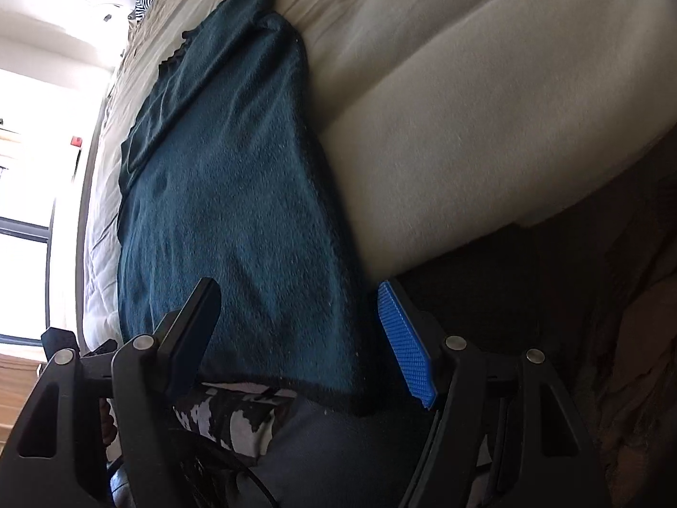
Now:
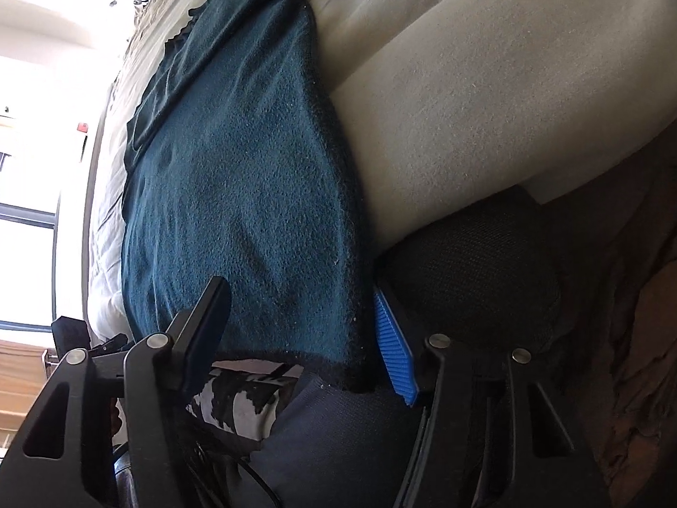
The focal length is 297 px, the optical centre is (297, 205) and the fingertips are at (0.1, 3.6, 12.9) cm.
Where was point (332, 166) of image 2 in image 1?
[323, 214]
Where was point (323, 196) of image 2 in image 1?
[314, 241]
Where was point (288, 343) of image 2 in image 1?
[282, 370]
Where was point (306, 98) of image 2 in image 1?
[298, 143]
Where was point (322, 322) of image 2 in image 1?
[314, 354]
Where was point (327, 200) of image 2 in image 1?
[317, 245]
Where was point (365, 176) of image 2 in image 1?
[354, 225]
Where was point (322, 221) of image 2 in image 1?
[313, 263]
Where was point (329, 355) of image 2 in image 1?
[325, 383]
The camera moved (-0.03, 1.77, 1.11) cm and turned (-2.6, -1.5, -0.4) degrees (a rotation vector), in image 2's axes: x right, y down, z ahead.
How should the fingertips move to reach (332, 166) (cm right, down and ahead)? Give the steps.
Match in image 1: (323, 214)
Lens distortion: small
Without the rotation = (323, 214) rotated by (2.6, 1.5, 0.4) degrees = (331, 201)
Shift in y = 201 - 166 = 35 px
Pixels from centre = 201 - 205 = -4 px
Depth = (focal length * move down - pixels from centre * move ahead) / shift = (297 * 1.77 - (-4) * 1.11) / 35 = (525.69 - (-4.44)) / 35 = 530.13 / 35 = 15.1 cm
Right of the camera = (x - centre x) * depth / focal length = (332 - 297) * 15.1 / 297 = 1.8 cm
Down from the camera = (y - centre y) * depth / focal length = (166 - 205) * 15.1 / 297 = -2.0 cm
From the fingertips = (right, down, depth) - fingertips = (1.8, -2.0, 15.1) - (0.1, 3.6, 12.9) = (1.7, -5.6, 2.2) cm
Between the fingers? no
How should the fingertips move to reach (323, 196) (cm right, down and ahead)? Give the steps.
Match in image 1: (314, 241)
Lens distortion: small
Without the rotation = (314, 241) rotated by (2.6, 1.5, 0.4) degrees = (322, 228)
Shift in y = 228 - 196 = 32 px
Pixels from centre = 228 - 205 = 23 px
Depth = (focal length * move down - pixels from centre * move ahead) / shift = (297 * 1.77 - 23 * 1.11) / 32 = (525.69 - 25.53) / 32 = 500.16 / 32 = 15.6 cm
Right of the camera = (x - centre x) * depth / focal length = (323 - 297) * 15.6 / 297 = 1.4 cm
Down from the camera = (y - centre y) * depth / focal length = (196 - 205) * 15.6 / 297 = -0.5 cm
From the fingertips = (right, down, depth) - fingertips = (1.4, -0.5, 15.6) - (0.1, 3.6, 12.9) = (1.3, -4.1, 2.7) cm
Between the fingers? no
